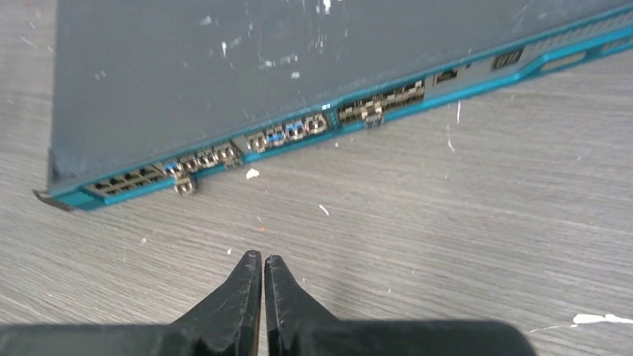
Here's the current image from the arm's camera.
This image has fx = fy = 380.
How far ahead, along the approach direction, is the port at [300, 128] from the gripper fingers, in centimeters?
around 13.3 centimeters

